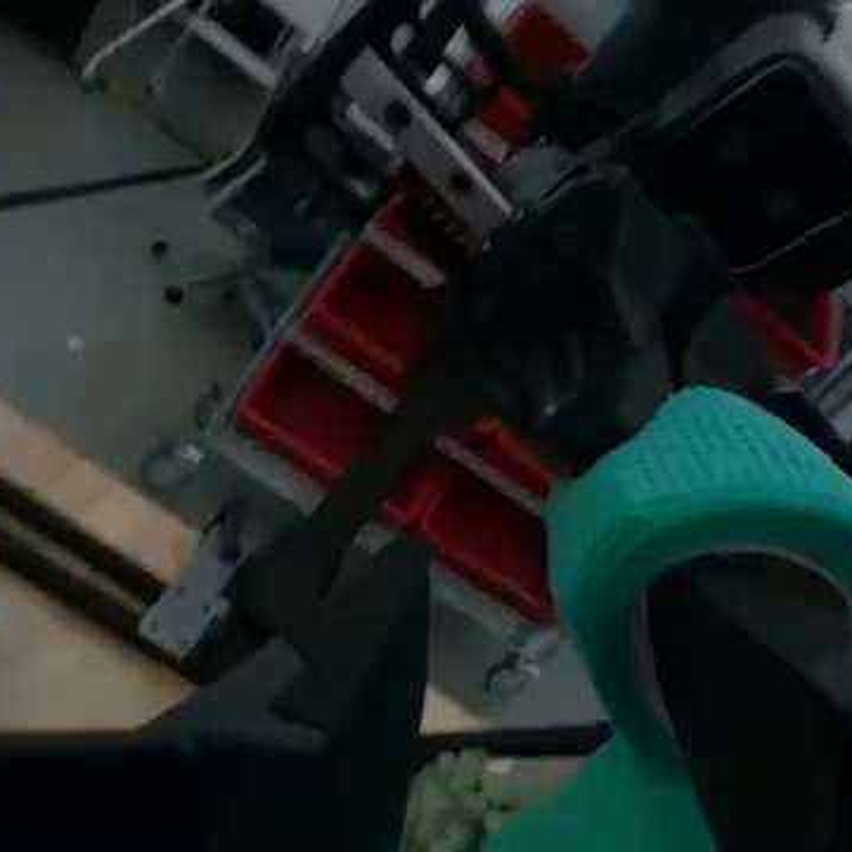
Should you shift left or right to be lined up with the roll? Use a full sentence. To center on the roll, the arm must translate right.
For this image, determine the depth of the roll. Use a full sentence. Seen from the camera, the roll lies at a depth of 98 mm.
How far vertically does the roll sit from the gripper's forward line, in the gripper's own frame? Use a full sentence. Viewed through the wrist-mounted camera, the roll is displaced vertically from the gripper's boresight by 16 mm up.
